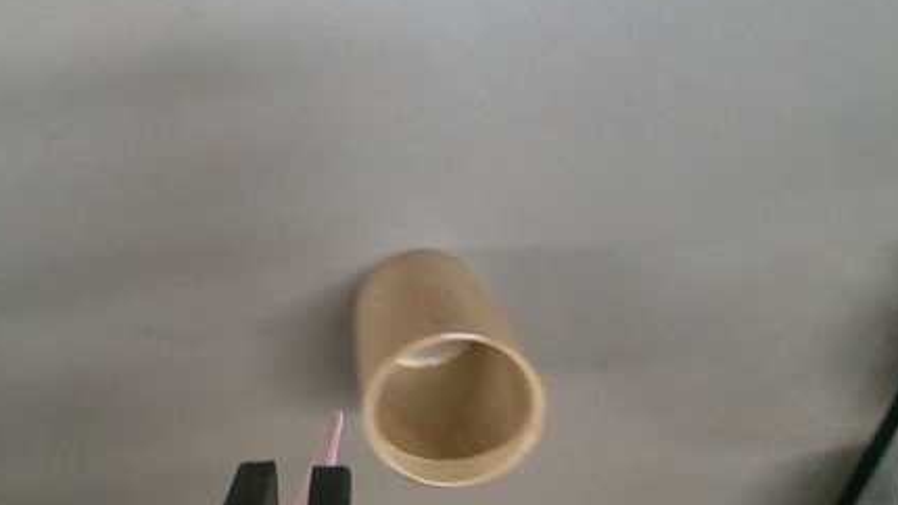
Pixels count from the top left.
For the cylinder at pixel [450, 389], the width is 8.0 centimetres.
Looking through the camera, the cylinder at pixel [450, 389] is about 44.9 centimetres away.
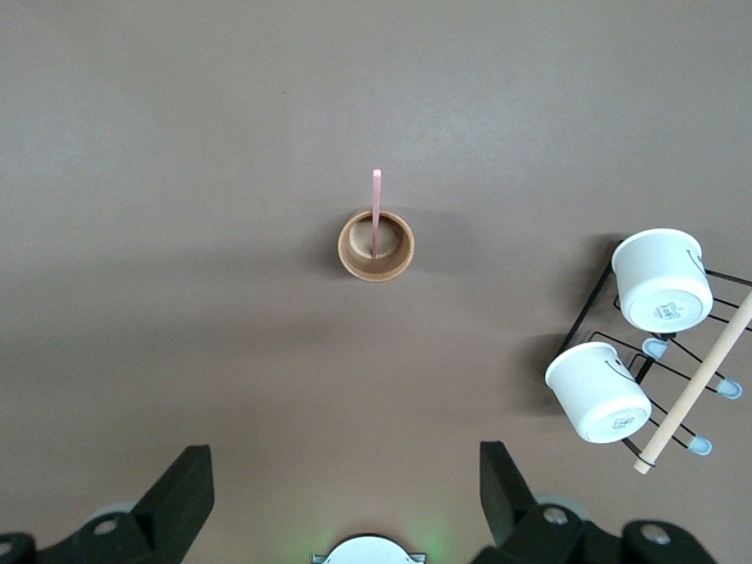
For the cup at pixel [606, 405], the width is 8.3 centimetres.
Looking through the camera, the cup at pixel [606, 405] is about 48.9 centimetres away.
